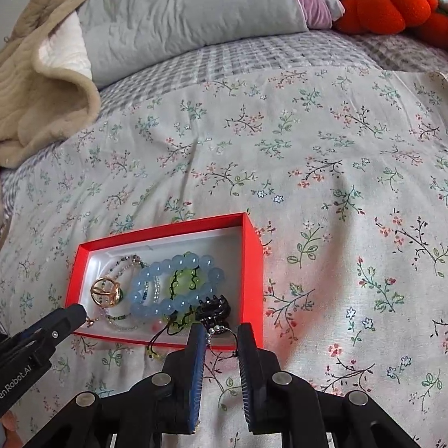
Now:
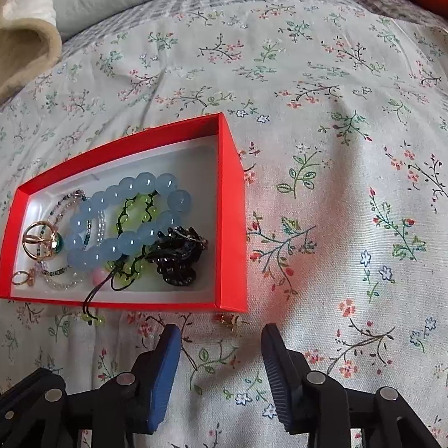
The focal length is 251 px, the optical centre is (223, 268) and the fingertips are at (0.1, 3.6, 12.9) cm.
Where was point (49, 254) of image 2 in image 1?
[112, 303]
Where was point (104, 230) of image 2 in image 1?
[159, 291]
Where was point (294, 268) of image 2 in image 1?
[297, 321]
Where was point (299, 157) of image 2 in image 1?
[305, 233]
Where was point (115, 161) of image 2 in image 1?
[165, 238]
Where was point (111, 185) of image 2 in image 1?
[165, 259]
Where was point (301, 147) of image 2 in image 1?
[307, 224]
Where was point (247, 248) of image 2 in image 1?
[263, 306]
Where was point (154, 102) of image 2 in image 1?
[190, 175]
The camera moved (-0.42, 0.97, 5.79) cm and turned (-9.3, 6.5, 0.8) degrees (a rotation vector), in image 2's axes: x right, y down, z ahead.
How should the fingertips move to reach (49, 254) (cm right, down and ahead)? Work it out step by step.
Same point in image 1: (112, 303)
Lens distortion: too large to triangulate
Depth: about 14.1 cm
Right of the camera: about -11.9 cm
Down from the camera: about -0.9 cm
Offset = (right, down, depth) - fingertips = (-11.9, -0.9, 14.1) - (0.1, 3.6, 12.9) = (-12.0, -4.5, 1.2) cm
If I closed now, would that point be between the fingertips? no
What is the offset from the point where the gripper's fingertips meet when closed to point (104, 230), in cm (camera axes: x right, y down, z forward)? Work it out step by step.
Same point in image 1: (159, 291)
Lens distortion: too large to triangulate
Depth: about 13.6 cm
Right of the camera: about -7.1 cm
Down from the camera: about -2.2 cm
Offset = (right, down, depth) - fingertips = (-7.1, -2.2, 13.6) - (0.1, 3.6, 12.9) = (-7.2, -5.8, 0.7) cm
If I closed now, would that point be between the fingertips? no
